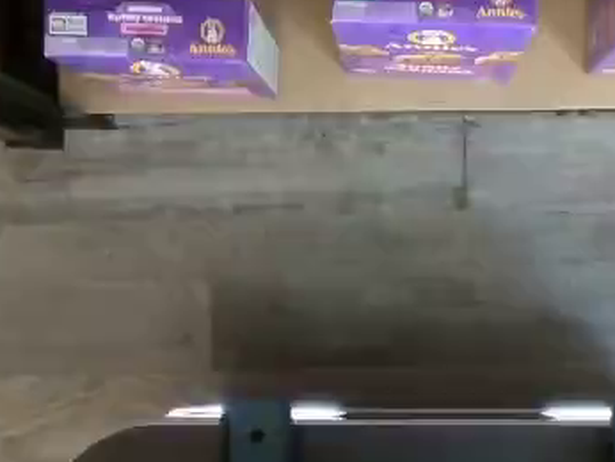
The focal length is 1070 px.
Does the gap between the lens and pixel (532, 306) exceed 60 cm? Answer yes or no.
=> Yes
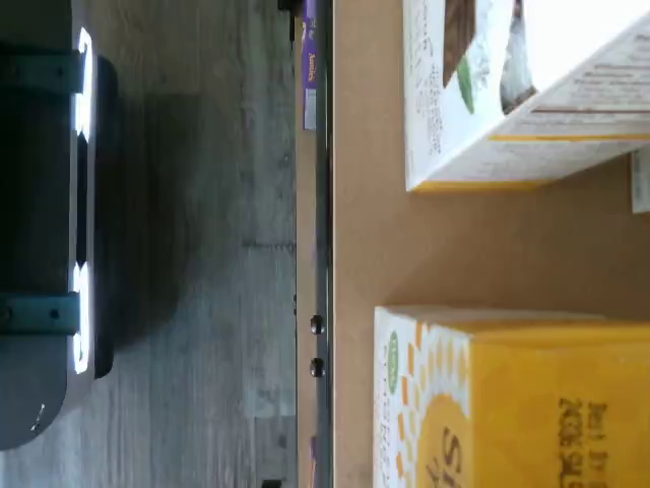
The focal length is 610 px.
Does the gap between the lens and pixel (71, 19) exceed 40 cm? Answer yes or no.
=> Yes
